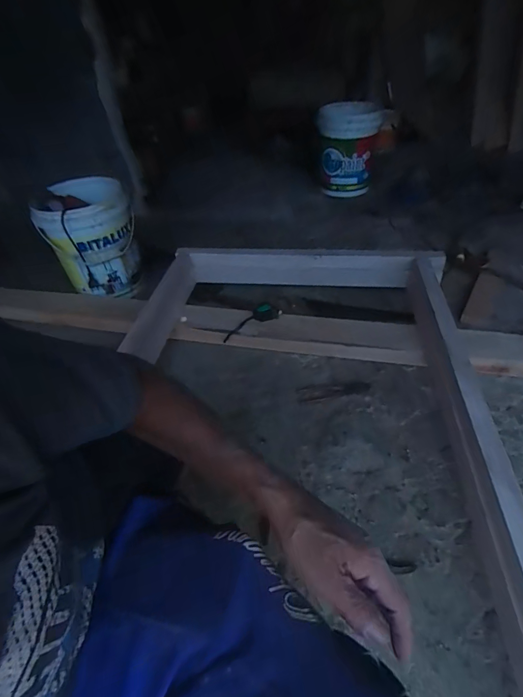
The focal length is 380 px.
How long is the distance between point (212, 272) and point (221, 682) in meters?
1.174

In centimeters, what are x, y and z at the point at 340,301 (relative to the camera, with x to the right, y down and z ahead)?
(27.6, -16.4, 135.7)

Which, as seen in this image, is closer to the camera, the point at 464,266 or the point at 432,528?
the point at 432,528

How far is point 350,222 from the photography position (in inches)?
67.62

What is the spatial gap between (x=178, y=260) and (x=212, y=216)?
723 mm

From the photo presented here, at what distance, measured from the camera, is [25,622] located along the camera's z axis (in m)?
0.211

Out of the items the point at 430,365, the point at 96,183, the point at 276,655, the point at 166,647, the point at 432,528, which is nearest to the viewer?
the point at 276,655

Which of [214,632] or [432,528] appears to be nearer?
[214,632]

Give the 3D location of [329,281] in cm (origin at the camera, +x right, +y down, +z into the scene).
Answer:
(23.5, -23.2, 133.9)

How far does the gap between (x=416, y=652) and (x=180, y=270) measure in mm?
1154

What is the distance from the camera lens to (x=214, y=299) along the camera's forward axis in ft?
4.495

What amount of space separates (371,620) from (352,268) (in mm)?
1128

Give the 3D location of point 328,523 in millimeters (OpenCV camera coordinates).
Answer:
(57, 149, 324)

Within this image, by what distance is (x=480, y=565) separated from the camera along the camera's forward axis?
721mm

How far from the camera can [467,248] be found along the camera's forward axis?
1.529 m

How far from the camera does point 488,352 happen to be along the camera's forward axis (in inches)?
42.02

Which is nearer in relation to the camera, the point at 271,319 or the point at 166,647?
the point at 166,647

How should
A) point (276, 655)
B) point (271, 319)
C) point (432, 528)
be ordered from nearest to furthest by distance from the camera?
1. point (276, 655)
2. point (432, 528)
3. point (271, 319)

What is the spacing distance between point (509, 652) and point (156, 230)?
1674mm

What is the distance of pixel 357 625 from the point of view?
294mm

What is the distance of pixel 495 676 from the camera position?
0.601 m

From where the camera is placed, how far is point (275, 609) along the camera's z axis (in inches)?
11.97

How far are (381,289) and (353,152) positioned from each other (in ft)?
2.849
